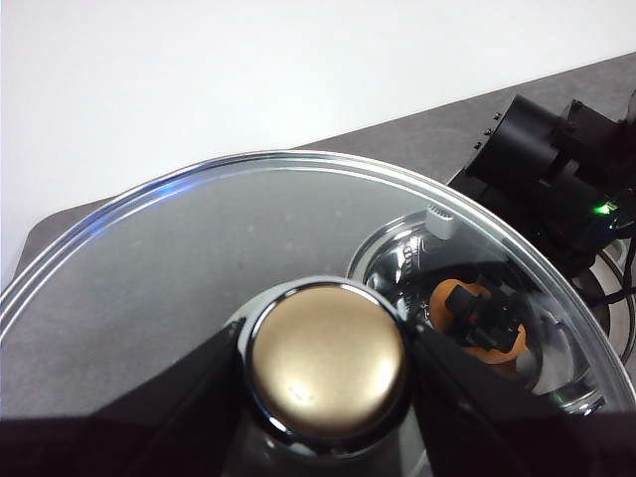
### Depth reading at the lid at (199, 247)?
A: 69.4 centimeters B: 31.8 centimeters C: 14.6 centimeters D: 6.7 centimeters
A

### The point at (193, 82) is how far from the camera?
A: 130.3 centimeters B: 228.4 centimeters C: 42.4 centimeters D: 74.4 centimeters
D

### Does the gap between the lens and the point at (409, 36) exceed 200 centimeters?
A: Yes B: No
B

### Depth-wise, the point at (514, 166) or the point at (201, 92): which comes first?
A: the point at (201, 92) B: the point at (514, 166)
B

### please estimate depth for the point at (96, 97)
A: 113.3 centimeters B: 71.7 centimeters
B

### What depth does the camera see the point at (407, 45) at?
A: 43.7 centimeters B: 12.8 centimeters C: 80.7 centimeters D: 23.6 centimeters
C

